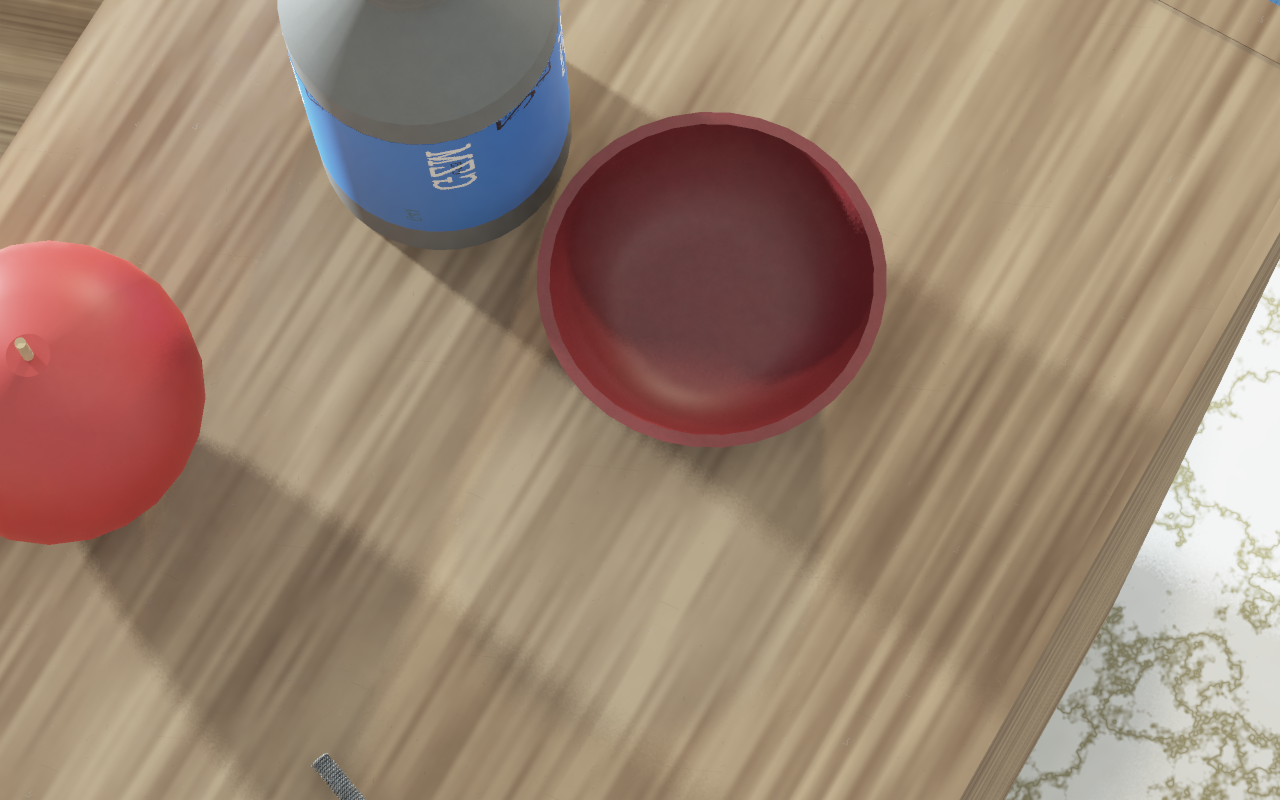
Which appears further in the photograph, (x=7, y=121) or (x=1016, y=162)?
(x=7, y=121)

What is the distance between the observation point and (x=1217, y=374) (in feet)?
3.615

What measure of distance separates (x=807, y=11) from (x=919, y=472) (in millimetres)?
118

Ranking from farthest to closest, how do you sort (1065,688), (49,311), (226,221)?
(1065,688) → (226,221) → (49,311)

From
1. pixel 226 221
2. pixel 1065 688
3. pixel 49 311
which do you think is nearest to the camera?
pixel 49 311

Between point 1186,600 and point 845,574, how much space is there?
0.661 m

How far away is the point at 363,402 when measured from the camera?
0.918 meters

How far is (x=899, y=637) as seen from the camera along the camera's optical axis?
90.1 centimetres

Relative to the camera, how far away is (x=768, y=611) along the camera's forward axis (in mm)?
903

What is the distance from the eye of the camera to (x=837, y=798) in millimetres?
891

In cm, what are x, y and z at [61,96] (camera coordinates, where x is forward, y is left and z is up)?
(93.9, 14.0, 7.3)

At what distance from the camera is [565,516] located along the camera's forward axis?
2.985 ft

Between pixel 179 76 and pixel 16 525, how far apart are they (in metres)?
0.130

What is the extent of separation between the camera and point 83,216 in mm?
931

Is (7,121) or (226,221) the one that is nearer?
(226,221)

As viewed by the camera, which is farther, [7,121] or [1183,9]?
[7,121]

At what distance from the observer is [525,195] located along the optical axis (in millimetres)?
911

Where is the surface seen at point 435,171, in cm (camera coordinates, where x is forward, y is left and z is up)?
(86.9, 4.6, 5.1)

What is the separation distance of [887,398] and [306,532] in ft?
0.460

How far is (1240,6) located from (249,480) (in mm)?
264

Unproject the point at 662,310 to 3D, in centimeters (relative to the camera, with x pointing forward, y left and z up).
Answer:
(91.8, -0.5, 2.1)

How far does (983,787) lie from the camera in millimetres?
1057

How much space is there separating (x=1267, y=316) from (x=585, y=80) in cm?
69.0
